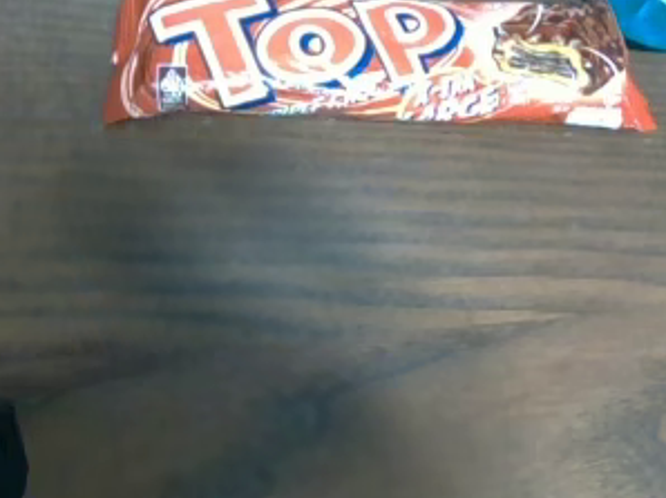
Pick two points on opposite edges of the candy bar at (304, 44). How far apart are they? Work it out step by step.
True span ≈ 16.7 cm
Edges: (118, 42), (627, 48)
Span in pixels = √((627 - 118)² + (48 - 42)²) = 509 px
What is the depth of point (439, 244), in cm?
21.4
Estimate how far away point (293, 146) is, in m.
0.22
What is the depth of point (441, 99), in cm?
22.4
